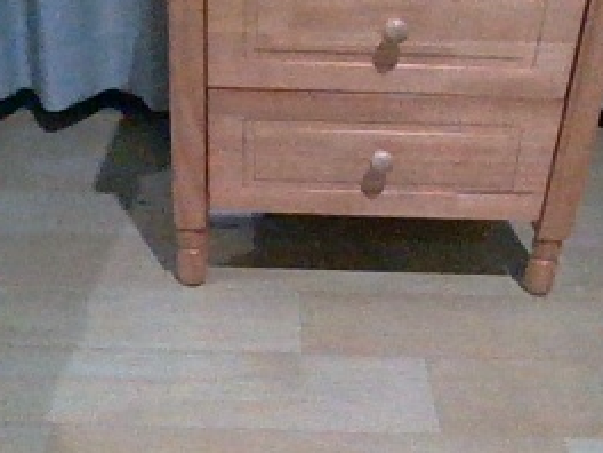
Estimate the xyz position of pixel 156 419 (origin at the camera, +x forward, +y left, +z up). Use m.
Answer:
(0.861, 0.140, -0.186)

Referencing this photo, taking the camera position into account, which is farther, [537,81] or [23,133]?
[23,133]

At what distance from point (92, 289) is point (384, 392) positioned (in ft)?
1.199

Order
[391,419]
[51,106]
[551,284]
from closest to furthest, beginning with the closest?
1. [391,419]
2. [551,284]
3. [51,106]

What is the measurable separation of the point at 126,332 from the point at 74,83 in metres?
0.488

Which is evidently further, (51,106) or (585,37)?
(51,106)

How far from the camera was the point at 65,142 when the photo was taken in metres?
1.370

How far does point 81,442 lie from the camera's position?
0.826 meters

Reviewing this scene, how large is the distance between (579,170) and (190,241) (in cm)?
42.8

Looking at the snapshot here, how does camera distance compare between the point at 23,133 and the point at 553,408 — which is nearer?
the point at 553,408

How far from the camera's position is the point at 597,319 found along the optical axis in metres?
1.043

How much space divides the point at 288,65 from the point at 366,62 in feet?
0.257

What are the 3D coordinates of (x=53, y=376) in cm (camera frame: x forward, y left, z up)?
(90.9, 25.2, -15.2)

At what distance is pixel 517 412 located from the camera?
0.895 m

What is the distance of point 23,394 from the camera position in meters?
0.881

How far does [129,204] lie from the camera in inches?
48.16

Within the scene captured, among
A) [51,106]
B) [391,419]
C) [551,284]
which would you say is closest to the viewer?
[391,419]

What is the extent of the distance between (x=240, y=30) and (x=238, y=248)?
311 millimetres

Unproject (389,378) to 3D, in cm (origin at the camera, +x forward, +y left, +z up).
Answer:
(93.4, -8.9, -15.7)

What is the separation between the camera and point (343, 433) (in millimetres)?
856

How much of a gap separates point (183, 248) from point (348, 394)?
0.859ft

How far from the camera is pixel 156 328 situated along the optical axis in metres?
0.989

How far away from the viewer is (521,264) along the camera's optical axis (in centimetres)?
113.1
